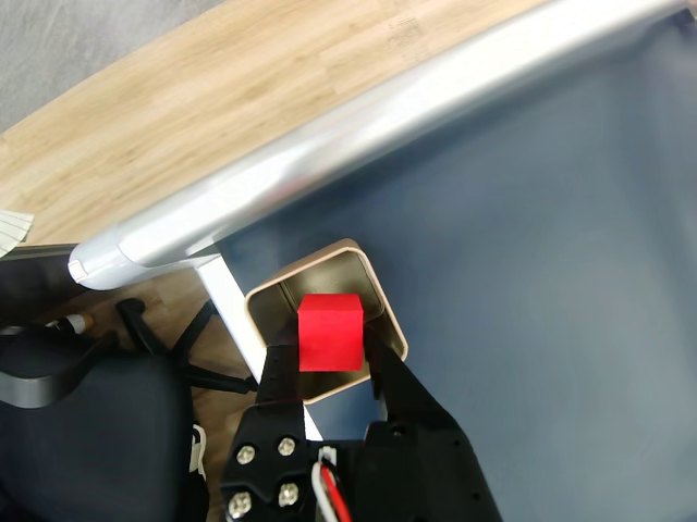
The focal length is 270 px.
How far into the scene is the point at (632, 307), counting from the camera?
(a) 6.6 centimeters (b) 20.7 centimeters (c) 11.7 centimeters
b
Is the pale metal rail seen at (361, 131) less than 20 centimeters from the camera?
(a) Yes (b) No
a
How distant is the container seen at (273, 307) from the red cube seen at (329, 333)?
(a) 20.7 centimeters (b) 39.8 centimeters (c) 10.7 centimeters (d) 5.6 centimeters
d
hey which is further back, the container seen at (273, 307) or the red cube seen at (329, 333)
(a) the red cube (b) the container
b
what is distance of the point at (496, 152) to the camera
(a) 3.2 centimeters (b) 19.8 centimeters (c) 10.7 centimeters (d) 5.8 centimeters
b
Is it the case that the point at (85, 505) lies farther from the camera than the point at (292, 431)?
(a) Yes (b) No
a
